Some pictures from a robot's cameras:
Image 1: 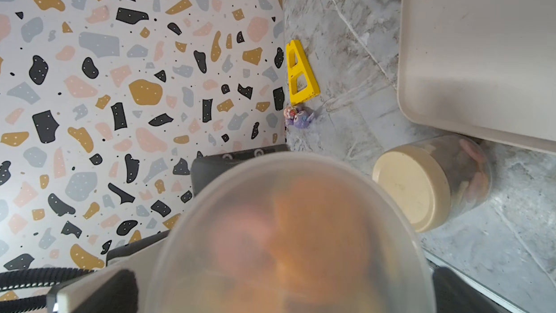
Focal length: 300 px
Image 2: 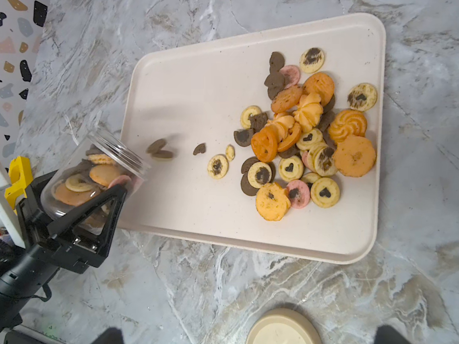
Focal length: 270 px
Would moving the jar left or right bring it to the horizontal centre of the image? right
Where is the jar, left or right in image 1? right
